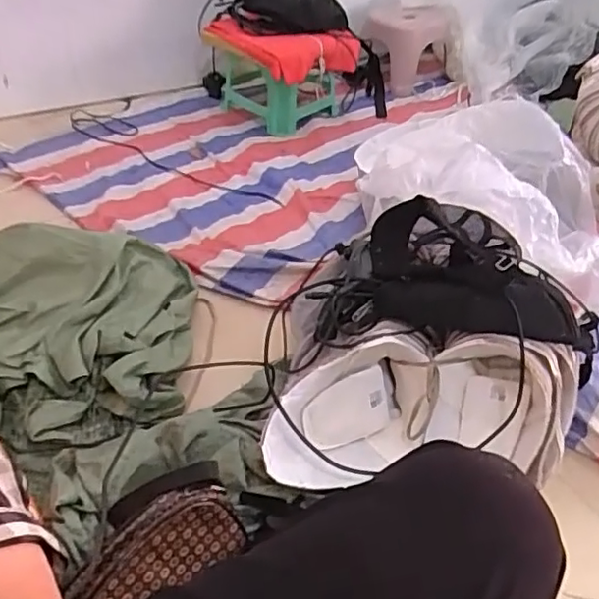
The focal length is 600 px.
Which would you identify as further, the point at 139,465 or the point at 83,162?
the point at 83,162

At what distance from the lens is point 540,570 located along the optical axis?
34.8cm

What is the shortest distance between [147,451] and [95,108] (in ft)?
4.67

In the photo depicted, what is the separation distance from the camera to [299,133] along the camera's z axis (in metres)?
1.85

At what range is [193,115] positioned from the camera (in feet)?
6.26

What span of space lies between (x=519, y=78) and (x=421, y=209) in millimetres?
1319

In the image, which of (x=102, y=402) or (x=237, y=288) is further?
(x=237, y=288)

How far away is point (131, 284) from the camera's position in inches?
43.82

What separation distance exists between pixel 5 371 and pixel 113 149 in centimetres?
89.6

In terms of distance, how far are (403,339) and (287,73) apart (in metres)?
1.14

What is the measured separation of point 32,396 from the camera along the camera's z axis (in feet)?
3.14

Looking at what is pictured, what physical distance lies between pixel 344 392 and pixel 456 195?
1.270 ft

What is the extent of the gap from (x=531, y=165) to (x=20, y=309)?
936 mm

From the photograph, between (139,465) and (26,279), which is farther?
(26,279)

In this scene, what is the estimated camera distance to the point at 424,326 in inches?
35.27

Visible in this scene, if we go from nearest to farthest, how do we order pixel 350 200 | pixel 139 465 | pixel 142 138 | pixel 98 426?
1. pixel 139 465
2. pixel 98 426
3. pixel 350 200
4. pixel 142 138

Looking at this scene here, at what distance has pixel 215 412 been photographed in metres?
0.94

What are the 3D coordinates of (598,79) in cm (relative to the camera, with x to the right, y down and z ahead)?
(69.4, -51.2, 133.4)

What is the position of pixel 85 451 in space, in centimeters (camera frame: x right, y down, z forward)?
(-27.7, 19.8, 82.5)

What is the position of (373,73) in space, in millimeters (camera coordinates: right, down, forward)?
(260, -784, 2069)

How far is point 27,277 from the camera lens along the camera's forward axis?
106.2 centimetres

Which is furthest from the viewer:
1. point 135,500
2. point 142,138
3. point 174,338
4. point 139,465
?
point 142,138

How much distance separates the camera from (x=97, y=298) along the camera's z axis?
107.7cm
